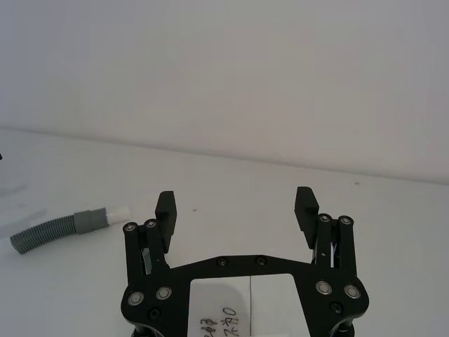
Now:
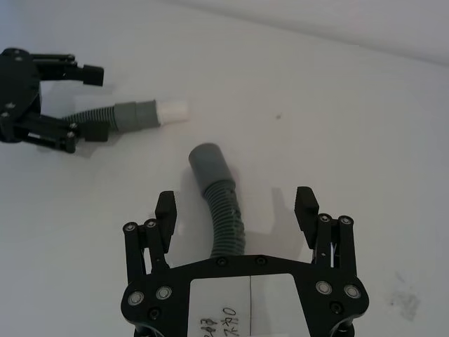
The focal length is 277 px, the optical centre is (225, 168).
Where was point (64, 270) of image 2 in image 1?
[33, 327]
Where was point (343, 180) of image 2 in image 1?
[242, 236]
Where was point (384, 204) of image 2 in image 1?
[269, 247]
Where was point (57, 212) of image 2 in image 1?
[26, 285]
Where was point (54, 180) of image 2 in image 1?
[23, 262]
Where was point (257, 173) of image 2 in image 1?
[184, 238]
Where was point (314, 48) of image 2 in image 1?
[220, 156]
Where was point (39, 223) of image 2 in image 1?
[9, 295]
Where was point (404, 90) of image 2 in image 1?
[278, 178]
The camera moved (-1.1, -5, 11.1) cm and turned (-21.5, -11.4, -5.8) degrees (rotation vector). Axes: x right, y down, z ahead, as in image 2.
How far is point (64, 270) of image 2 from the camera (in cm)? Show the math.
Same point in image 1: (33, 327)
Lens distortion: small
With the camera's turn undone = (33, 327) rotated by (21.5, 11.4, 5.8) degrees = (114, 187)
Shift in y = 187 − 270 = -83 px
Pixels from centre = 187 − 168 = 19 px
Depth = (focal length × move down − pixels from centre × move ahead) / shift = (277 × (-5) − 19 × 11.1) / (-83) = (-1385 − 210.9) / (-83) = -1595.9 / (-83) = 19.2 cm
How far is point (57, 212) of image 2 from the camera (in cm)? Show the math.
Same point in image 1: (26, 285)
Lens distortion: small
With the camera's turn undone = (26, 285) rotated by (21.5, 11.4, 5.8) degrees = (105, 154)
Shift in y = 154 − 212 = -58 px
Pixels from centre = 154 − 168 = -14 px
Depth = (focal length × move down − pixels from centre × move ahead) / shift = (277 × (-5) − (-14) × 11.1) / (-58) = (-1385 − (-155.4)) / (-58) = -1229.6 / (-58) = 21.2 cm
